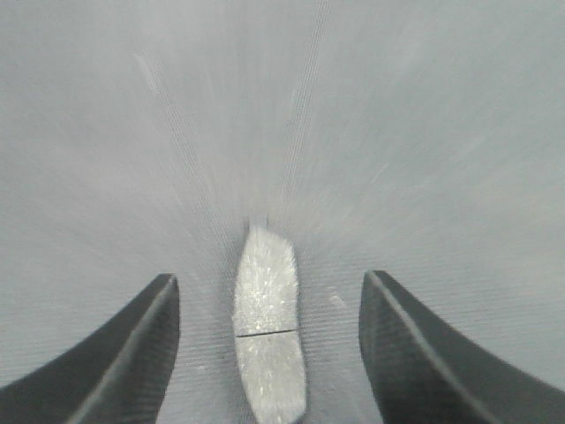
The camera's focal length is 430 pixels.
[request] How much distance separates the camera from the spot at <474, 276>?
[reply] 253 mm
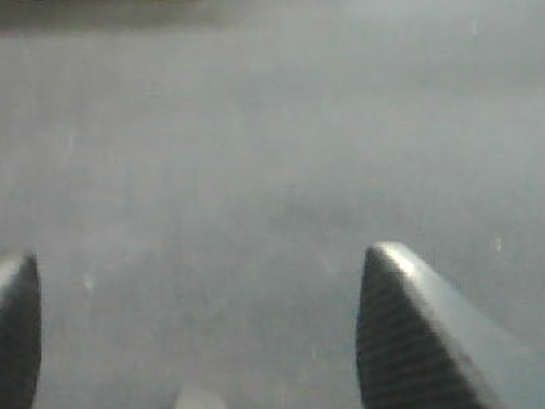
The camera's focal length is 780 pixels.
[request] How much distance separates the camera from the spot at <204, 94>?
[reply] 727 mm
